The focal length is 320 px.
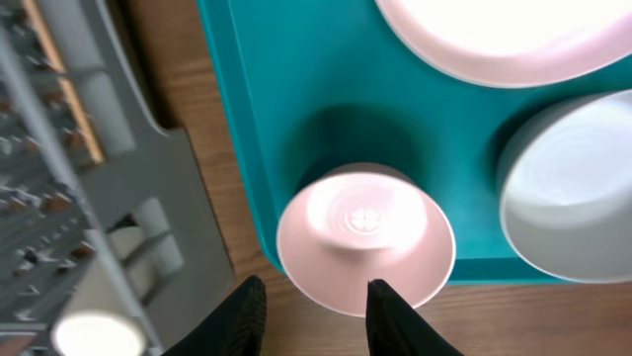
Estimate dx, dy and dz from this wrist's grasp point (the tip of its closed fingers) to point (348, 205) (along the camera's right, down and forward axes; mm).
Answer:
(24, -14, 148)

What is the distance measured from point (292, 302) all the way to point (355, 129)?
188mm

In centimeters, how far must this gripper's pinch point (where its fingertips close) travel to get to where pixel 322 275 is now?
16.0

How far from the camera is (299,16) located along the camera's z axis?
0.681 feet

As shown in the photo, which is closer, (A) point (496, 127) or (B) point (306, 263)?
(A) point (496, 127)

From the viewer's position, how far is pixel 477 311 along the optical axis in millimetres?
288

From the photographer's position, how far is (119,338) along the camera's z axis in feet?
0.694

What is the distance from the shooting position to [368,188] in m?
0.238

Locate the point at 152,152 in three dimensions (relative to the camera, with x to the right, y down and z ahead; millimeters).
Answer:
(-115, -18, 222)

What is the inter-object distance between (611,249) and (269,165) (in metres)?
0.244

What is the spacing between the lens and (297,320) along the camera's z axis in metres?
0.329

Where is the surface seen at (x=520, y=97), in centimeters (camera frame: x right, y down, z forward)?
(13.2, -5.3, 20.7)

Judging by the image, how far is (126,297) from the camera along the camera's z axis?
7.83 inches

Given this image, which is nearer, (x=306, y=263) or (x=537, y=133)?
(x=537, y=133)

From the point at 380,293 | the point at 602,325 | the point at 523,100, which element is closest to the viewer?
the point at 380,293

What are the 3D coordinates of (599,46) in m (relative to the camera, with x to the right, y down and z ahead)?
(0.158, -0.074, 0.178)

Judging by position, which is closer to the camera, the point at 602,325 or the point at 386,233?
the point at 386,233

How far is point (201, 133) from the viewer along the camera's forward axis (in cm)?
25.7

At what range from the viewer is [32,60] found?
0.157m

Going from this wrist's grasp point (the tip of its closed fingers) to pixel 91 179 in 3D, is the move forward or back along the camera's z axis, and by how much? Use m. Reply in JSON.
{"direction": "forward", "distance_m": 0.083}

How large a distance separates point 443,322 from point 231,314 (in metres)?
0.289

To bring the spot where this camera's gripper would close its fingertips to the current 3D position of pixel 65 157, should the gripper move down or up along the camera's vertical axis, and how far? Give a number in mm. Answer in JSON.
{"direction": "up", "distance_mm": 45}

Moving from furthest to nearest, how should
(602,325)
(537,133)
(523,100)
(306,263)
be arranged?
1. (602,325)
2. (306,263)
3. (523,100)
4. (537,133)

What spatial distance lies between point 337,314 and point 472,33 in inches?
10.43

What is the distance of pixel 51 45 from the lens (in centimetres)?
17.0

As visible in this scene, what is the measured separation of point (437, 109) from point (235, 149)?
0.485 ft
